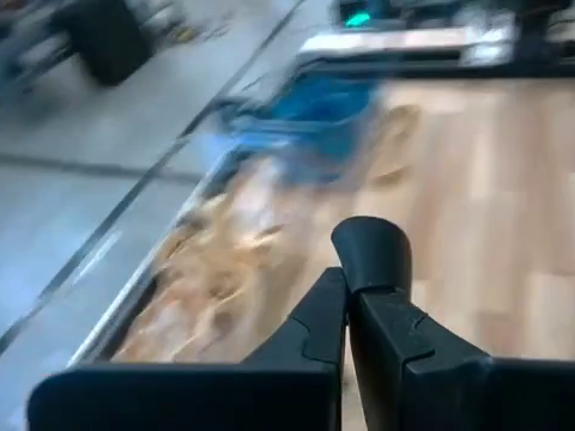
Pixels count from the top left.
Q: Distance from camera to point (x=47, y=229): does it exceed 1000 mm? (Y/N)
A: Y
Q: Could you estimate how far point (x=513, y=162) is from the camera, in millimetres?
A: around 432 mm
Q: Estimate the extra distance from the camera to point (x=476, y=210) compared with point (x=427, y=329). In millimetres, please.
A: around 332 mm
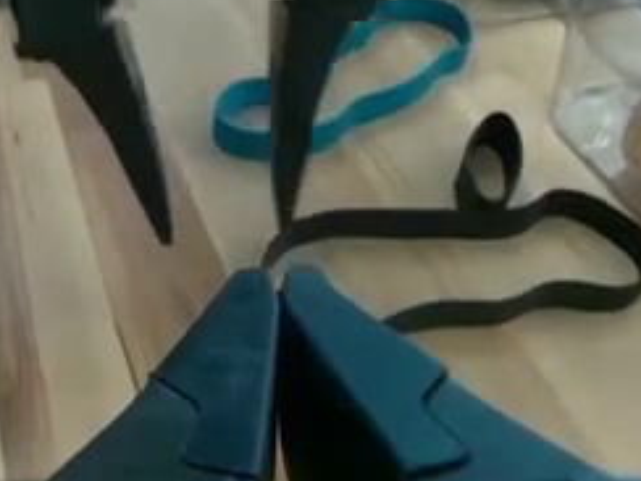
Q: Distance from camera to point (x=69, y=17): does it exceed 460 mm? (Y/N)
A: N
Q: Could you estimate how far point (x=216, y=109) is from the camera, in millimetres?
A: around 359 mm
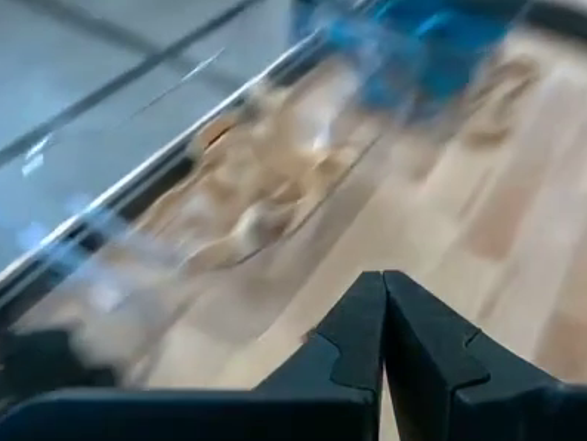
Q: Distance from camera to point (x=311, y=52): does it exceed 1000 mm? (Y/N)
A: N
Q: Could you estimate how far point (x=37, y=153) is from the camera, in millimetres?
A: around 1817 mm
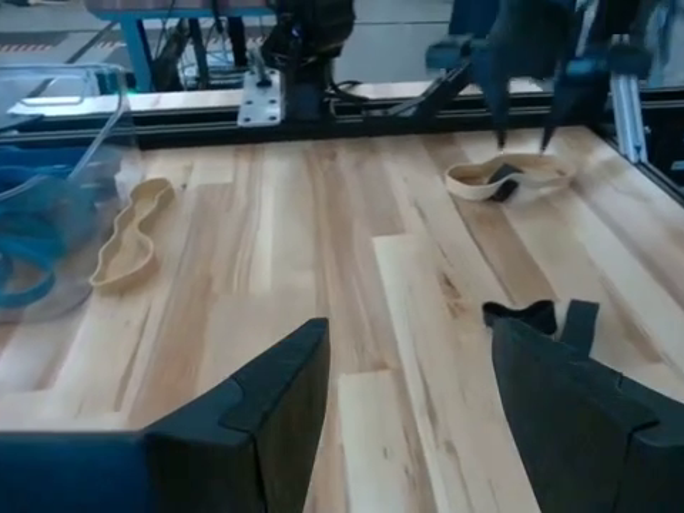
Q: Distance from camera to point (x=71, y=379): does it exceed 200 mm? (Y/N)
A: Y
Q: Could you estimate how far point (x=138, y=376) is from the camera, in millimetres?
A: around 305 mm
